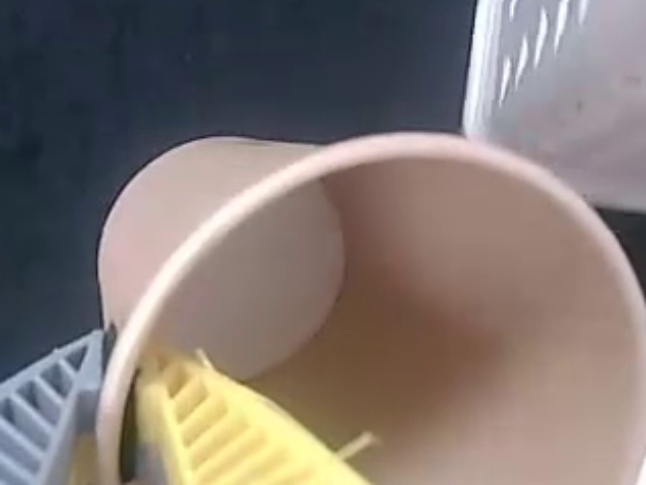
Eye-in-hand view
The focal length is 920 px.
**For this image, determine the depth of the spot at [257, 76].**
about 27.5 cm

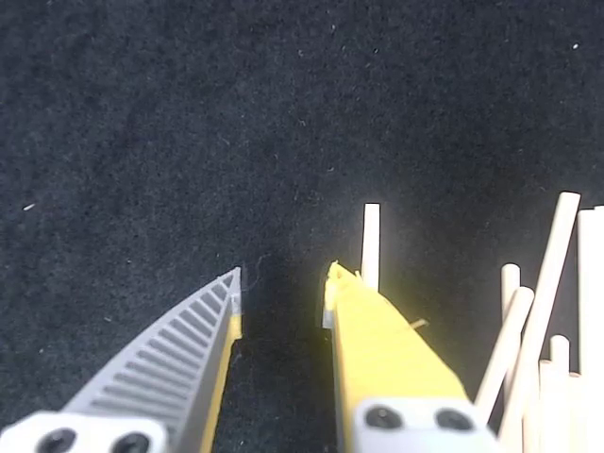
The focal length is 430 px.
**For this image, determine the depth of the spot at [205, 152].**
about 13.2 cm

